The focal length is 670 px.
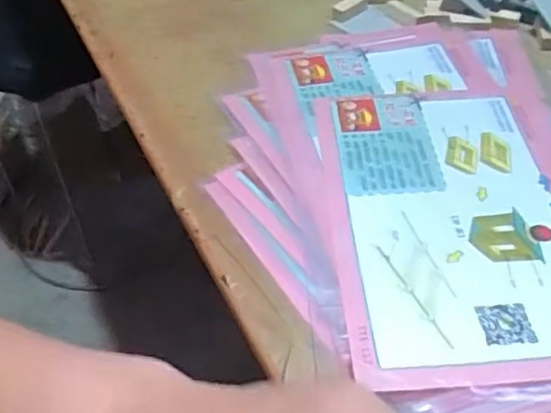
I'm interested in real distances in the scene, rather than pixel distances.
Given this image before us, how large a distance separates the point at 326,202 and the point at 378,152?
0.172ft

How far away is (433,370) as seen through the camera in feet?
0.927

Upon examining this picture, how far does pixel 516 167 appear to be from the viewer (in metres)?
0.379

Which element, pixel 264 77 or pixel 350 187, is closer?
pixel 350 187

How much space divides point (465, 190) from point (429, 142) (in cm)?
4.3

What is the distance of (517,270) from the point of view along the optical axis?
1.057 feet

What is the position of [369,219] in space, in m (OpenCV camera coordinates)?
(0.050, 0.007, 0.353)

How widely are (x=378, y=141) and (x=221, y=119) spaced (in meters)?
0.101

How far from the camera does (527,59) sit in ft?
1.495

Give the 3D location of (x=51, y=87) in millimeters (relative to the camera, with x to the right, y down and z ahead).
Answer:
(-321, -172, 962)

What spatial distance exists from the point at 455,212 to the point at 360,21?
20.7 centimetres

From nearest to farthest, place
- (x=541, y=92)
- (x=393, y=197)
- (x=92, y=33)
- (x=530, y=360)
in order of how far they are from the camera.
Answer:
1. (x=530, y=360)
2. (x=393, y=197)
3. (x=541, y=92)
4. (x=92, y=33)

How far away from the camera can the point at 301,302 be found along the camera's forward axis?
32.5 cm

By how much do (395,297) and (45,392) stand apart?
0.514 ft

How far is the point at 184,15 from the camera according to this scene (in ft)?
1.691

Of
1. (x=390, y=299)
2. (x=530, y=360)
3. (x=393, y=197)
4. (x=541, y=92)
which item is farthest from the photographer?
(x=541, y=92)

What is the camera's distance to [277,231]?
0.360 meters

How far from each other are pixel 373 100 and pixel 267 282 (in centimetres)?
15.8

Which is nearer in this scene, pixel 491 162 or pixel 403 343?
pixel 403 343

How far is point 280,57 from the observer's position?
472 millimetres

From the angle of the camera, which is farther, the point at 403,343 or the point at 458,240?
the point at 458,240

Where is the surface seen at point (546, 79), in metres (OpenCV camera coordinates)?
(0.182, -0.085, 0.436)

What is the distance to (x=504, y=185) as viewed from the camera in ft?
1.204
